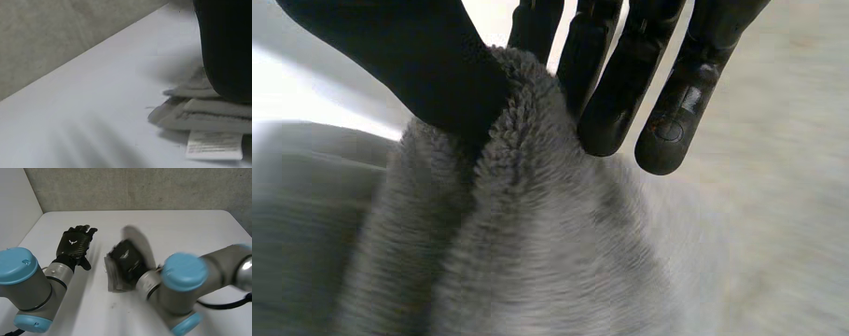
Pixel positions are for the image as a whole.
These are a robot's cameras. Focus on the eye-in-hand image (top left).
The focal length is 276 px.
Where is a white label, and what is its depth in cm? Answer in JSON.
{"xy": [214, 144], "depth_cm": 21.2}
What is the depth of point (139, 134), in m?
0.279
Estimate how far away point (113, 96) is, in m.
0.385
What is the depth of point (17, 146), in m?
0.382
